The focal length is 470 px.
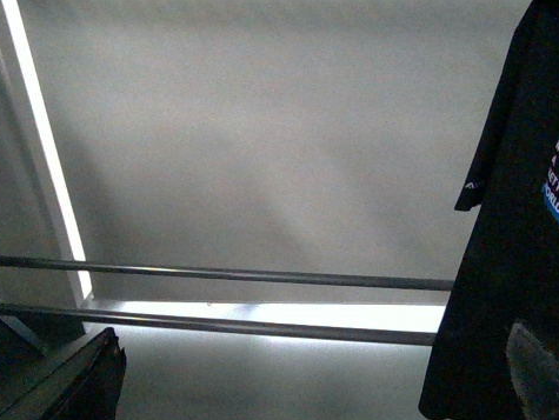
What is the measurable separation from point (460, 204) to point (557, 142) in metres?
0.179

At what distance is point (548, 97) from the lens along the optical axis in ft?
1.813

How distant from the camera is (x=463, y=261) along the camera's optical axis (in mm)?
703

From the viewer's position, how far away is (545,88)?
55.3 centimetres

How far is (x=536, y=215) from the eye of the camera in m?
0.598

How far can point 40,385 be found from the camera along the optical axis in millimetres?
72

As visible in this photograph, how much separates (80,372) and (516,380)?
0.087m

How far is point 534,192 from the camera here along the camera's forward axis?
1.961 ft

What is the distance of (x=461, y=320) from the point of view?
0.718m

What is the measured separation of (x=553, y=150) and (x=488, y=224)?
136mm

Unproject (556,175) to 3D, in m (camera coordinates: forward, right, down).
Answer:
(0.563, 0.327, -0.040)

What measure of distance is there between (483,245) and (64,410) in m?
0.678

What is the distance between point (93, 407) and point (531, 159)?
624 millimetres

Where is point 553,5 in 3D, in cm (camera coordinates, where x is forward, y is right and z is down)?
(54.8, 31.1, -23.2)

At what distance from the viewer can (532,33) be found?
57.4 centimetres

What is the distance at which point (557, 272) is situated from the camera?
570 mm

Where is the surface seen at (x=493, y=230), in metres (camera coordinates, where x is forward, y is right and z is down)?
(0.655, 0.296, 0.028)
